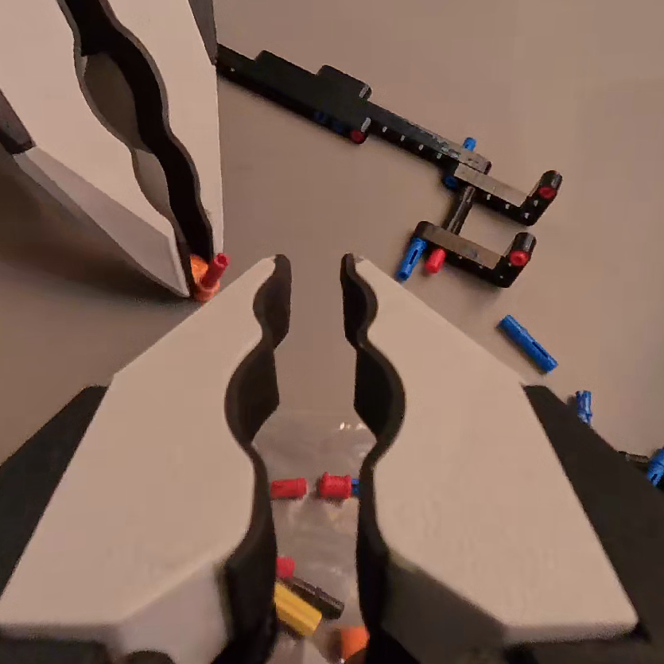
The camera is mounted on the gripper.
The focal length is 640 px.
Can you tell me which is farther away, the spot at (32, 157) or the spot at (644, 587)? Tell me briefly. The spot at (32, 157) is deeper.
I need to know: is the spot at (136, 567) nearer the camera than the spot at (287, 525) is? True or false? True
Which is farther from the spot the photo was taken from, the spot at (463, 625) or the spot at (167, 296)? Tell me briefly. The more distant is the spot at (167, 296).
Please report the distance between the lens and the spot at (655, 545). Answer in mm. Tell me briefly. 73 millimetres or so.
